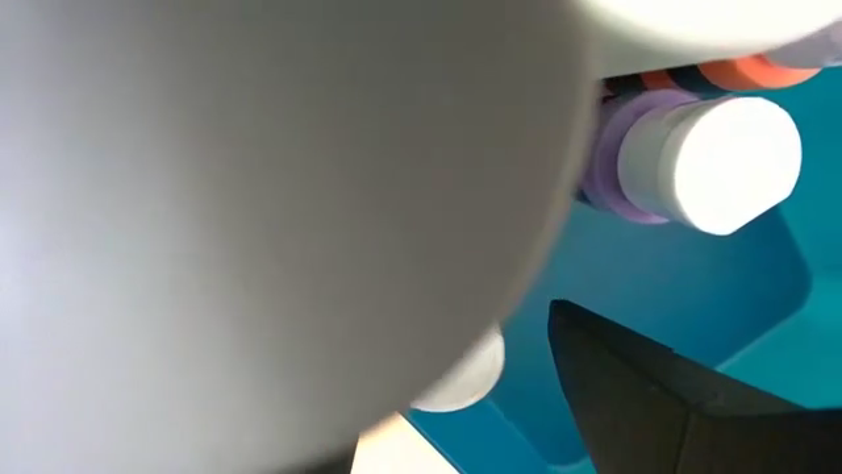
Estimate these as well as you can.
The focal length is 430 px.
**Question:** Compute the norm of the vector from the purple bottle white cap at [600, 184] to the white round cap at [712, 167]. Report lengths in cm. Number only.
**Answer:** 2.7

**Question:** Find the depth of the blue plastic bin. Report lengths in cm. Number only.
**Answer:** 21.4

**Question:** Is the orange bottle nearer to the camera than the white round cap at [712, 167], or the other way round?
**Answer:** white round cap

